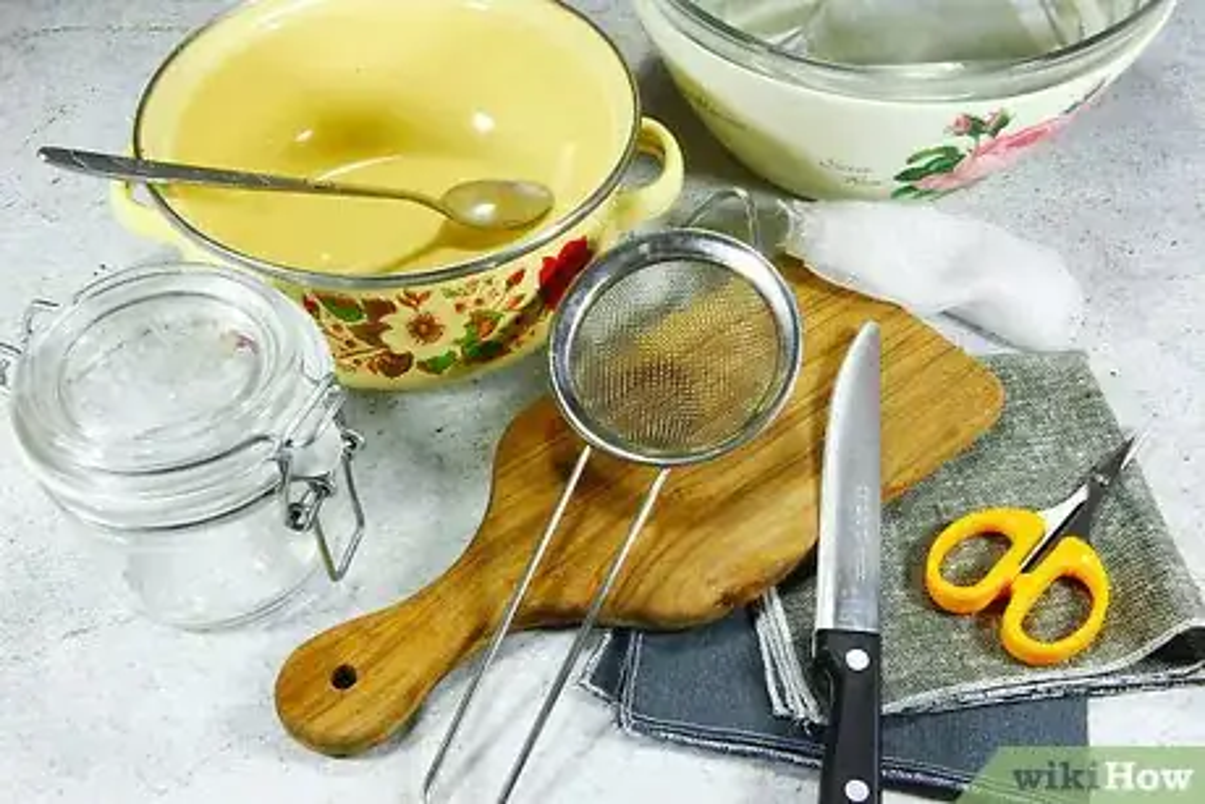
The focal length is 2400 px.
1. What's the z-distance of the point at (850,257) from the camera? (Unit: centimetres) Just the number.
83.6
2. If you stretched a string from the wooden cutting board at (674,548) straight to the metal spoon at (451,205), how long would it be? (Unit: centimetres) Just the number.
16.5
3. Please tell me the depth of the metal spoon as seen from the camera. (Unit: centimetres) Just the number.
85.2
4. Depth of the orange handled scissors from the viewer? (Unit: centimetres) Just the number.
75.6
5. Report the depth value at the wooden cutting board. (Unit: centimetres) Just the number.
76.4
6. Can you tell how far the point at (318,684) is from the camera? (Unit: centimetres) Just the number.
72.8
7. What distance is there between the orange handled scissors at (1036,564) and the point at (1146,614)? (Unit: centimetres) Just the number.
3.7
